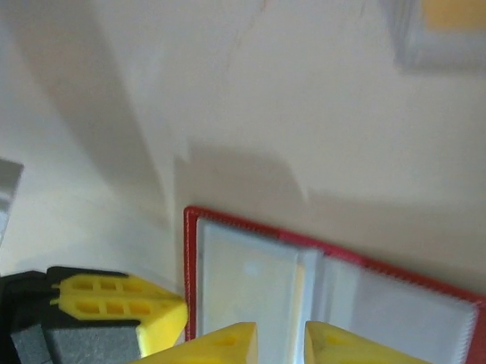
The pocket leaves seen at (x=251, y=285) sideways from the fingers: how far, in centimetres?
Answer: About 1.4 centimetres to the left.
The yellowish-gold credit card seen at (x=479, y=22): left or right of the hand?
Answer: Right, I think.
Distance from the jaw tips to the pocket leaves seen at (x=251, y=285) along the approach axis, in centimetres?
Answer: Approximately 6.8 centimetres.
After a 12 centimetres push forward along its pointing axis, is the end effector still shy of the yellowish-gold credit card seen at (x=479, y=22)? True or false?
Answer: false
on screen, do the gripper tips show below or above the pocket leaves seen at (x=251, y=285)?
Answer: In the image, the gripper tips are below the pocket leaves seen at (x=251, y=285).
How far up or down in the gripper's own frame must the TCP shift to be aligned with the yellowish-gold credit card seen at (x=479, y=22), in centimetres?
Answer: You'd move 7.7 centimetres up.
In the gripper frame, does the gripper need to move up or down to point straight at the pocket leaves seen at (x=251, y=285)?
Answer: Shift down.
